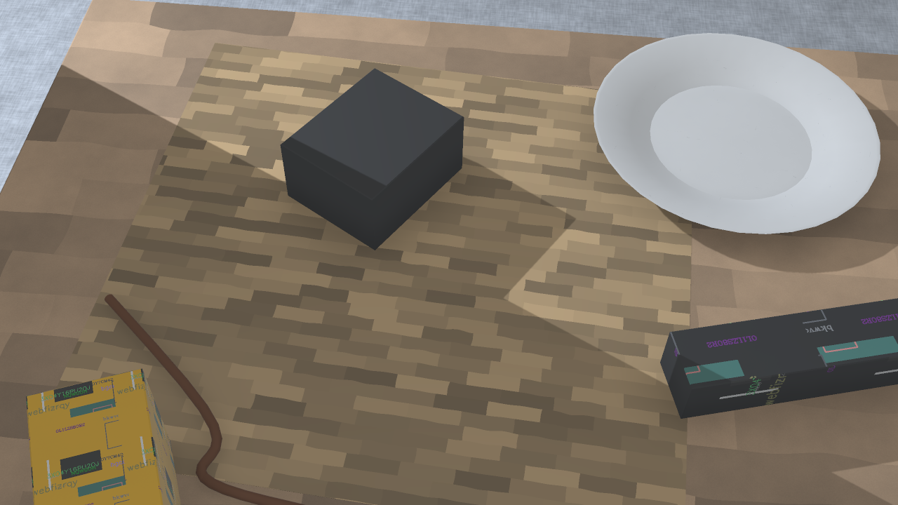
Taking 500 cm as the threshold, is the point at (797, 40) beyond it from the camera?
1) No
2) Yes
1) No
Depth of the plate near (736, 133) from the viewer?
1) 399.7 cm
2) 88.5 cm
3) 188.1 cm
4) 41.6 cm
2) 88.5 cm
the camera and the box near (373, 157) more than 32 cm apart?
1) Yes
2) No
1) Yes
